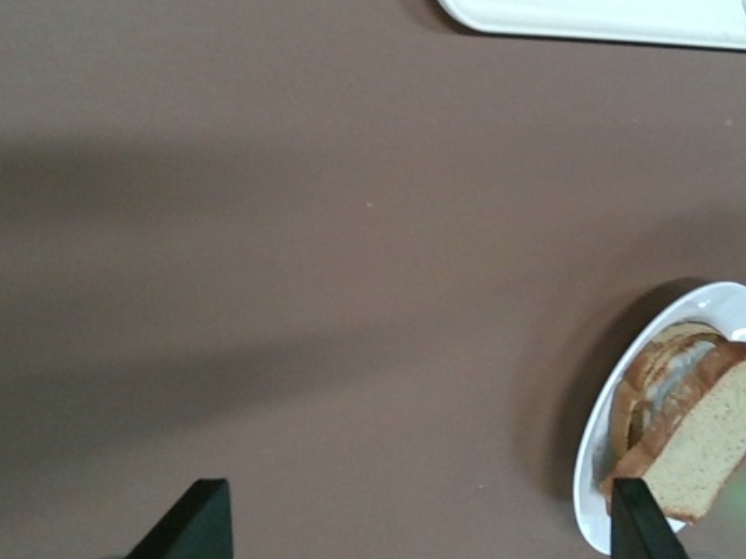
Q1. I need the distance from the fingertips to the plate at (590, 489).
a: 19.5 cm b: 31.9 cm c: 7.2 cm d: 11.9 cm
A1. b

